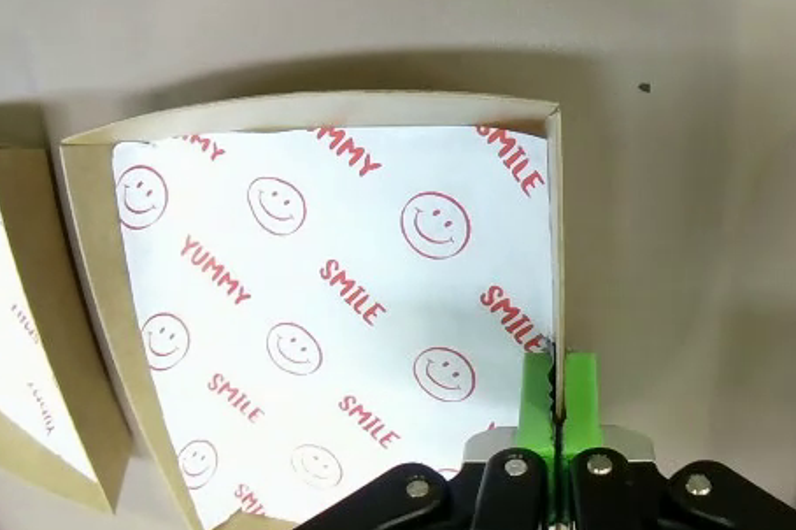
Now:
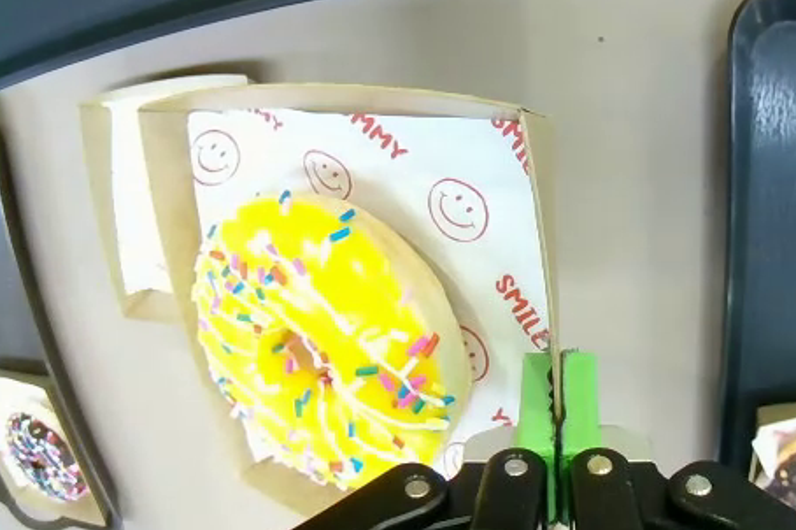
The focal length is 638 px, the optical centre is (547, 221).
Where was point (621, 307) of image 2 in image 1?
out of view
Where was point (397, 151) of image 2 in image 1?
moved
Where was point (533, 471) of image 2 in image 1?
on the gripper
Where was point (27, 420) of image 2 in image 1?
out of view
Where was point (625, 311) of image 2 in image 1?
out of view
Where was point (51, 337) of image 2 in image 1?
out of view
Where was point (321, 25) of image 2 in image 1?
[110, 40]
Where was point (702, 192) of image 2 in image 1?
out of view
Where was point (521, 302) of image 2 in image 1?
moved
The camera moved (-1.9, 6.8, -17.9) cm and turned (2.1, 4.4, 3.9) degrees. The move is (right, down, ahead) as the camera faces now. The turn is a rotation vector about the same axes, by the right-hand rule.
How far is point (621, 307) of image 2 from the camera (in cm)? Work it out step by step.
Match in image 1: out of view, so can't triangulate
Depth by eye ≈ 36.5 cm
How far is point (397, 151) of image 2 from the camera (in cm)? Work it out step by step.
Match in image 1: it moved, so can't triangulate
Depth by eye ≈ 14.9 cm
